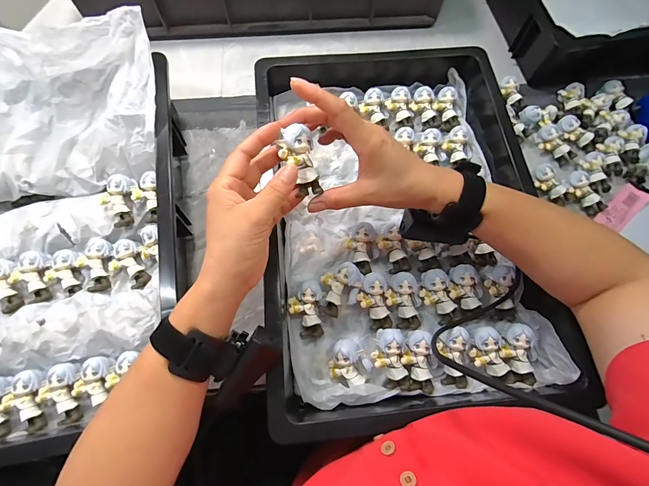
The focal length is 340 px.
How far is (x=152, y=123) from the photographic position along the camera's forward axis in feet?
1.223

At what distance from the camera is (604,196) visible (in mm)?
429

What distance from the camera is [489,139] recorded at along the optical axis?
43.9cm

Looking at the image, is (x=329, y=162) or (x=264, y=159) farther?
(x=329, y=162)

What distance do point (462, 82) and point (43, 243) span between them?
558 millimetres

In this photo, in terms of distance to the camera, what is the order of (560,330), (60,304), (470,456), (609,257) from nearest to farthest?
(470,456)
(609,257)
(560,330)
(60,304)

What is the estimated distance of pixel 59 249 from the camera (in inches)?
15.52

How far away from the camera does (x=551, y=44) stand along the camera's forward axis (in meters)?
0.441

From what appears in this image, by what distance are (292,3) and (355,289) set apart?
1.446 ft

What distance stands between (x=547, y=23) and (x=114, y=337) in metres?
0.647

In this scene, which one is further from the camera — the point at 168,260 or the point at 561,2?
the point at 561,2

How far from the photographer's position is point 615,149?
1.407 ft

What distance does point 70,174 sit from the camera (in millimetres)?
396

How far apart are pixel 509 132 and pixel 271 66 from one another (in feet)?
0.971

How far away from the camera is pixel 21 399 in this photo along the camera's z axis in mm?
338

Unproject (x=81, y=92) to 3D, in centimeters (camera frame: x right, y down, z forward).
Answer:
(-28.9, -17.9, 40.1)

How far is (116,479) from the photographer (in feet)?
0.727

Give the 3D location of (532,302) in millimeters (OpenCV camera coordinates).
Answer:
(220, 63, 358)

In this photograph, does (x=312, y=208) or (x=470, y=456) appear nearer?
(x=470, y=456)

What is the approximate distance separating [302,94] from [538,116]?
0.378 m

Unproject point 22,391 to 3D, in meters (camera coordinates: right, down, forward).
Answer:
(-0.303, 0.149, 0.338)

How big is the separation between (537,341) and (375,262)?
0.619 ft

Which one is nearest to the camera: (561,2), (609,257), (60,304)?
(609,257)
